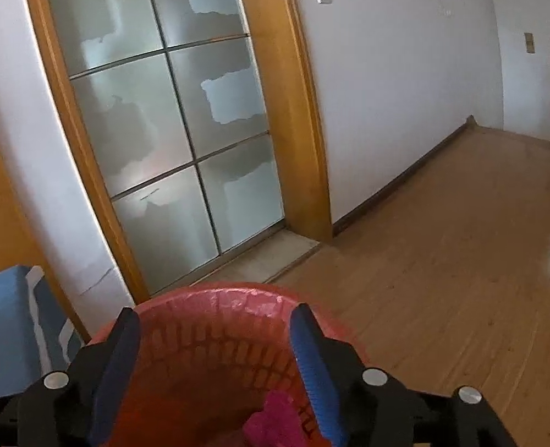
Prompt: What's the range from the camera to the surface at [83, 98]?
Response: The depth of the surface at [83, 98] is 1051 mm.

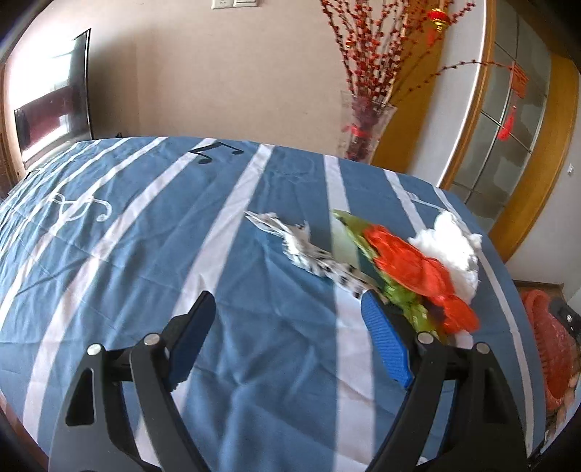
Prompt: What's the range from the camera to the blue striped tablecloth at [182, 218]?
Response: The depth of the blue striped tablecloth at [182, 218] is 237 mm.

